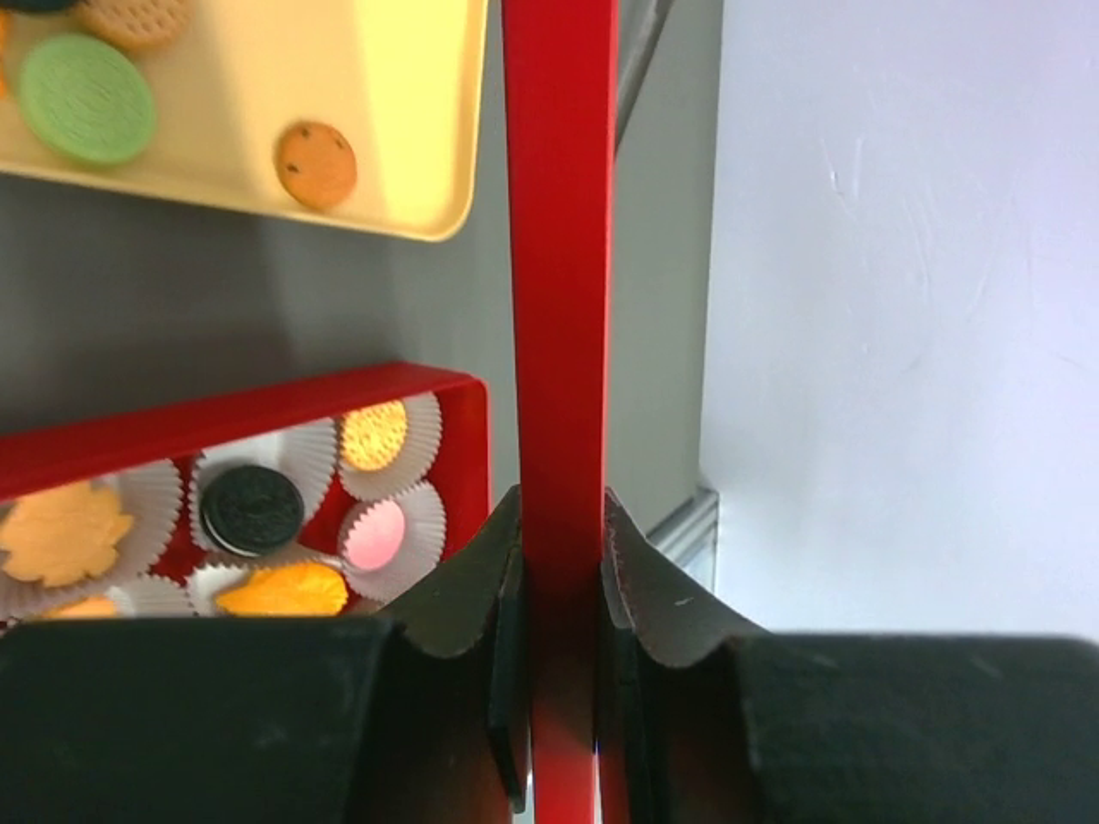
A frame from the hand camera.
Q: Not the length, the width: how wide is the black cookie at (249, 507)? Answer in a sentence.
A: My estimate is 4.9 cm.
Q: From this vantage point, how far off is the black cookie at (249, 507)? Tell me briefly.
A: Around 31.8 cm.
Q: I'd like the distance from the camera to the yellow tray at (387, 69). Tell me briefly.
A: Roughly 36.1 cm.
